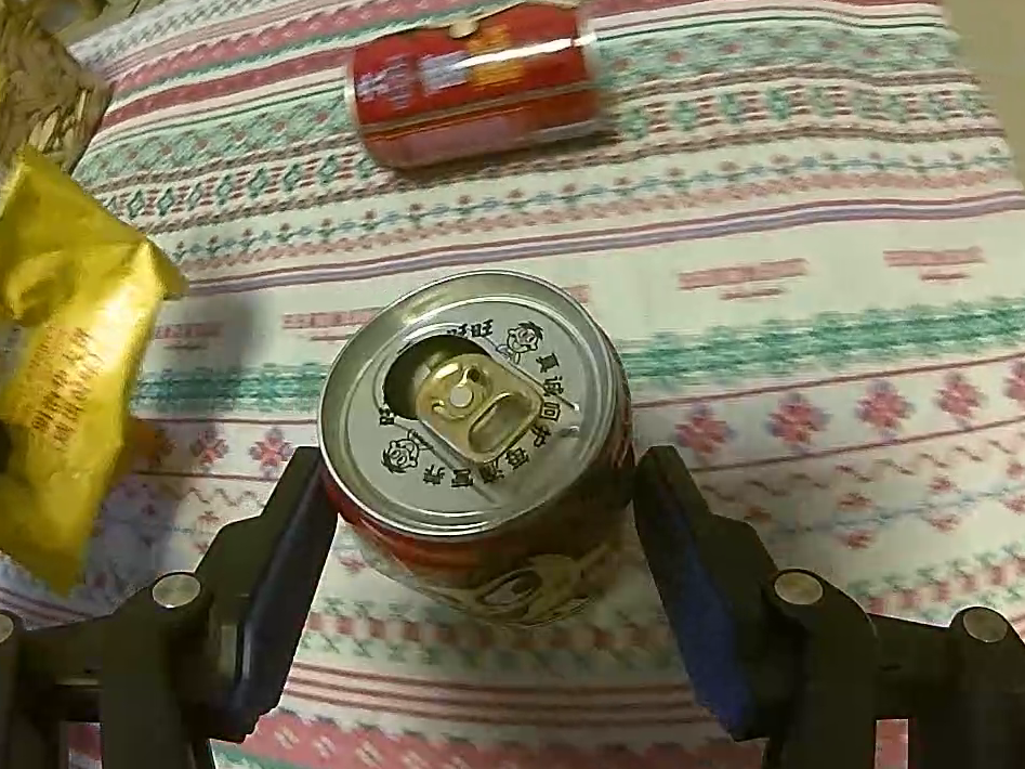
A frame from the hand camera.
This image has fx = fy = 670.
is the red can at <511, 79> thinner than 3.7 inches across
(Y/N)
Y
